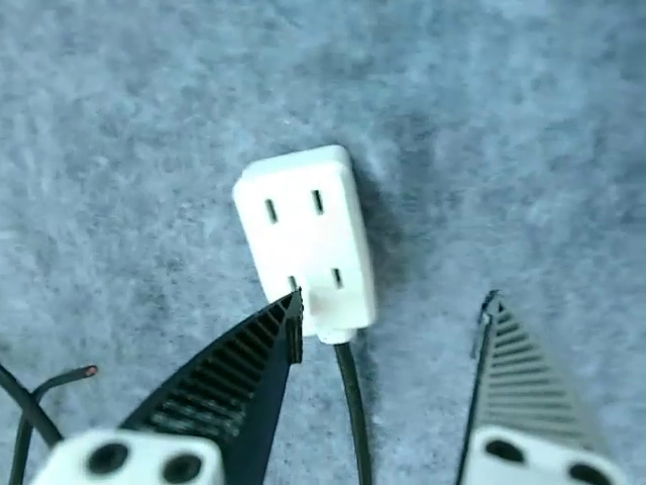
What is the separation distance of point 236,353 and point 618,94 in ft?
0.37

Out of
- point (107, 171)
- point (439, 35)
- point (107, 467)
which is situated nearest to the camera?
point (107, 467)

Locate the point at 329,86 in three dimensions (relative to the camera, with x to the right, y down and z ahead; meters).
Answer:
(0.002, -0.041, 0.119)

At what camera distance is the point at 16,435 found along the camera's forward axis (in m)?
0.18

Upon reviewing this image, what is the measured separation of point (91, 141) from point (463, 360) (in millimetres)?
132

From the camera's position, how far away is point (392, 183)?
128 mm

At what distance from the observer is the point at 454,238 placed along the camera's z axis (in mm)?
133

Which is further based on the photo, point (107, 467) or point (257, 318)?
point (257, 318)

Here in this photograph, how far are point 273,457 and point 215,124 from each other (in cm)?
12.5

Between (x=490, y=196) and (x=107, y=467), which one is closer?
(x=107, y=467)

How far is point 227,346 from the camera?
10.3cm

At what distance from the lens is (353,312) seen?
129 millimetres

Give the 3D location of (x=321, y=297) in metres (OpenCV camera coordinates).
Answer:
(0.000, 0.016, 0.129)

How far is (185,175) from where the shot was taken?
133mm

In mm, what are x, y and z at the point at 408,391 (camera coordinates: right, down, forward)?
(30, 51, 158)

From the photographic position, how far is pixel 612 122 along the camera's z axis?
0.12 meters

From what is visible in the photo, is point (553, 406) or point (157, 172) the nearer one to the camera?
point (553, 406)

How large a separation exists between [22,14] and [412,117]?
0.11m

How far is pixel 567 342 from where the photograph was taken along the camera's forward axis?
5.67 inches

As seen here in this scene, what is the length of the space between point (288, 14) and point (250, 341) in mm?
80

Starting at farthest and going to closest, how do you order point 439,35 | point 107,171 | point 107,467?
point 107,171
point 439,35
point 107,467

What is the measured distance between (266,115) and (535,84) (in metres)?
0.07

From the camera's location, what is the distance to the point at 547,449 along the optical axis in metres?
0.07
